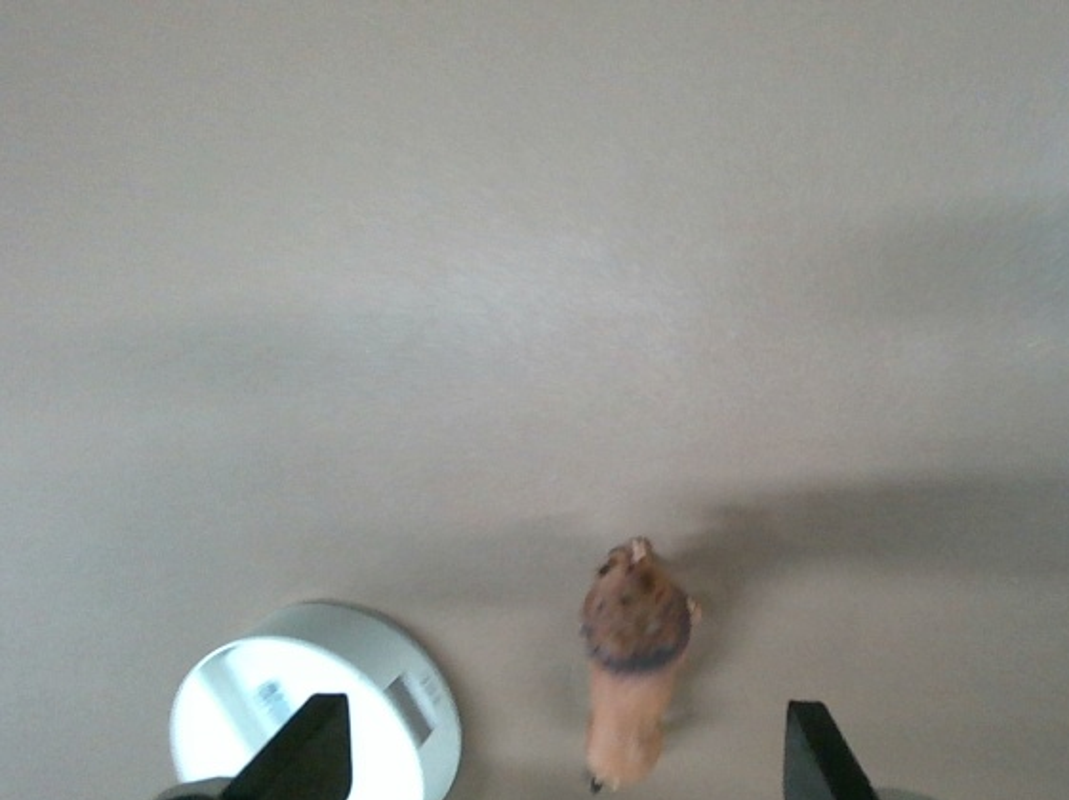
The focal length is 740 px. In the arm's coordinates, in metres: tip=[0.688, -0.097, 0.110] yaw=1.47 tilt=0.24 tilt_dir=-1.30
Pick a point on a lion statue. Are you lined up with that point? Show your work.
Lion statue: pixel (635, 658)
Where the gripper would land: (622, 644)
Error right in the picture ≈ 0.004 m
Error up in the picture ≈ -0.006 m
Picture right, in the arm's axes = (cos(yaw), sin(yaw)) = (cos(1.47), sin(1.47)) = (0.101, 0.995)
Picture up, in the arm's axes = (-sin(yaw), cos(yaw)) = (-0.995, 0.101)
Move = error right × picture right + error up × picture up = 0.004 × (0.101, 0.995) + (-0.006) × (-0.995, 0.101) = (0.006, 0.003) m
Target = tip + move = (0.688, -0.097) + (0.006, 0.003) = (0.694, -0.094) m
Length of the move = √(0.006² + 0.003²) = 0.007 m
Lined up (within 0.02 m)? 0.007 < 0.02, so yes
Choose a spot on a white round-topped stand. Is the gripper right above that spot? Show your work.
White round-topped stand: pixel (385, 759)
Where the gripper would land: (622, 644)
Error right in the picture ≈ -0.106 m
Error up in the picture ≈ -0.074 m
Picture right, in the arm's axes = (cos(yaw), sin(yaw)) = (cos(1.47), sin(1.47)) = (0.101, 0.995)
Picture up, in the arm's axes = (-sin(yaw), cos(yaw)) = (-0.995, 0.101)
Move = error right × picture right + error up × picture up = -0.106 × (0.101, 0.995) + (-0.074) × (-0.995, 0.101) = (0.063, -0.113) m
Target = tip + move = (0.688, -0.097) + (0.063, -0.113) = (0.751, -0.210) m
Length of the move = √(0.063² + (-0.113)²) = 0.129 m
Lined up (within 0.02 m)? 0.129 ≥ 0.02, so no
